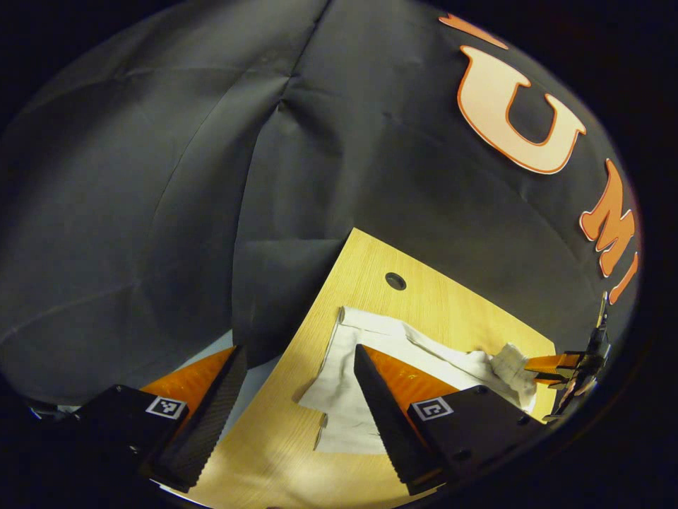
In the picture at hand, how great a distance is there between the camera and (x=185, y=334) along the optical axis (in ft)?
1.506

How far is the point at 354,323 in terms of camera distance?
33.7 cm

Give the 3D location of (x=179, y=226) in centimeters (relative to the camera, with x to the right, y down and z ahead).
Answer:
(-27.9, -5.9, 32.6)

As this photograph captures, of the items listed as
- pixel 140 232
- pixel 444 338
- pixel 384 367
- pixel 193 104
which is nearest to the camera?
pixel 384 367

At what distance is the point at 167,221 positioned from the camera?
304 mm

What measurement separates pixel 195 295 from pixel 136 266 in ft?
0.550

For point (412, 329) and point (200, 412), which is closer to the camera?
point (200, 412)

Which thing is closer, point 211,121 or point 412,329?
point 211,121

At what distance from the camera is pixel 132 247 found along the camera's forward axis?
0.276 meters

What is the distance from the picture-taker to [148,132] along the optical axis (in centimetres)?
18.8

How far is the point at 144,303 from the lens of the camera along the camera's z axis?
342 mm

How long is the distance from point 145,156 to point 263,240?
0.293 m

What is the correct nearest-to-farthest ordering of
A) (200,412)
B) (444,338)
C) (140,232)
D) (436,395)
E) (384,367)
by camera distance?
1. (200,412)
2. (436,395)
3. (384,367)
4. (140,232)
5. (444,338)

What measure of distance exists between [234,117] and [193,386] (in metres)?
0.344

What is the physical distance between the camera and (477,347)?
423mm

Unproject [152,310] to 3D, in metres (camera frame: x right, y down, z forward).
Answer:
(-0.413, 0.145, 0.364)

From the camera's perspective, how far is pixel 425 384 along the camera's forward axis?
0.092 m

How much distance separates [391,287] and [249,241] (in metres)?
0.318

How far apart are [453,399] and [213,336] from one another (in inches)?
26.36

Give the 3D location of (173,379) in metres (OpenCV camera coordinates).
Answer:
(-0.078, 0.071, 0.072)

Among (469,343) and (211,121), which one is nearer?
(211,121)

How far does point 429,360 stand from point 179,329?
0.578 metres

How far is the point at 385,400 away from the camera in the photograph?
83 millimetres
